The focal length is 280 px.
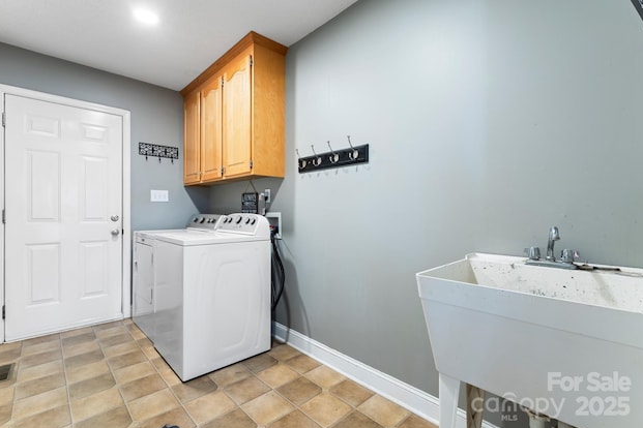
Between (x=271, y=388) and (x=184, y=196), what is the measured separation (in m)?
2.37

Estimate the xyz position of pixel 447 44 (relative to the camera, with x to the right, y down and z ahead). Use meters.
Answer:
(0.63, -0.85, 1.42)

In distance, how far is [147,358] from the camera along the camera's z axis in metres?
2.09

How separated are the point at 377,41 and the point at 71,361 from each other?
9.78ft

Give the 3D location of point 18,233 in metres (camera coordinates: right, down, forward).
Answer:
(-2.51, 0.16, 2.38)

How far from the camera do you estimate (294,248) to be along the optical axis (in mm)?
2278

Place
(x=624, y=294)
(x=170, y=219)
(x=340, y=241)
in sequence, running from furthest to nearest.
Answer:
1. (x=170, y=219)
2. (x=340, y=241)
3. (x=624, y=294)

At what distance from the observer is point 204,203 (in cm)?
347

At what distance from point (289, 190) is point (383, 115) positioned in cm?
98

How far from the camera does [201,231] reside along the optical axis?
9.03 feet

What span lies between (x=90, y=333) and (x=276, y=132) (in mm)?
2396

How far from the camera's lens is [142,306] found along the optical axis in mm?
2525

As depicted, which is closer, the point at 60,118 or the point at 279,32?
the point at 279,32

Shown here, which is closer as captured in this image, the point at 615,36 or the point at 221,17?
the point at 615,36

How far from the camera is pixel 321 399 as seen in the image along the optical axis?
1636 mm

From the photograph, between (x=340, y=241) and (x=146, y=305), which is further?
(x=146, y=305)

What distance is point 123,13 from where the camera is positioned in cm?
193

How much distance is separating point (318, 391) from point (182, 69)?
2.93 meters

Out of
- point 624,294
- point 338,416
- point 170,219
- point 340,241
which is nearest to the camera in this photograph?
point 624,294

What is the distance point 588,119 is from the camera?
1051mm

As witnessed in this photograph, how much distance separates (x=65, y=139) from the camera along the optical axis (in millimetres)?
2571

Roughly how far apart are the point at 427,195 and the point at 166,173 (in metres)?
2.83

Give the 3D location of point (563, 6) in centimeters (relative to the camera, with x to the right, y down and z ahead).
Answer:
(94, -80, 109)
